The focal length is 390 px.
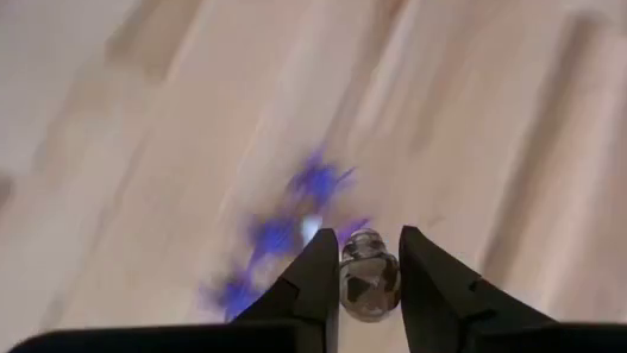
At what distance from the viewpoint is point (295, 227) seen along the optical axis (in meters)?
0.19

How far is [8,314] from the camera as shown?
179 mm

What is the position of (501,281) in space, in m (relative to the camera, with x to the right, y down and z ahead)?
(0.096, 0.053, 0.190)

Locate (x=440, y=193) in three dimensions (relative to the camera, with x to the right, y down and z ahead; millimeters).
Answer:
(65, 8, 193)

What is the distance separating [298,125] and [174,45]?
7.2 centimetres

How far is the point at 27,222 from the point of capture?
18.3 centimetres

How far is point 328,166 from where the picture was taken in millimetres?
192

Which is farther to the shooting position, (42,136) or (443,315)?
(42,136)

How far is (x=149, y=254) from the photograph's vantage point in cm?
18.4

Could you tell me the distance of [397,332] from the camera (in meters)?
0.18

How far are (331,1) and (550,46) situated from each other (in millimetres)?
122

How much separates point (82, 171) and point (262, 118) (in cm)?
8.7

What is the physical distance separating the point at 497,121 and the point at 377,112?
6.5cm

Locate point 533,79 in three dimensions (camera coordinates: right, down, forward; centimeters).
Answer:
(11.9, -5.3, 20.1)

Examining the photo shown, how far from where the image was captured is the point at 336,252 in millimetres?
87

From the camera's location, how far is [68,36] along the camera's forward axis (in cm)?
19.3

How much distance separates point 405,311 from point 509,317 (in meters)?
0.04

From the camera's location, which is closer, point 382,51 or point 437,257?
point 437,257

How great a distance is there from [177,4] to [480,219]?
18.7 centimetres

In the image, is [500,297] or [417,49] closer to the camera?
[500,297]

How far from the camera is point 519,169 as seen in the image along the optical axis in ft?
0.64
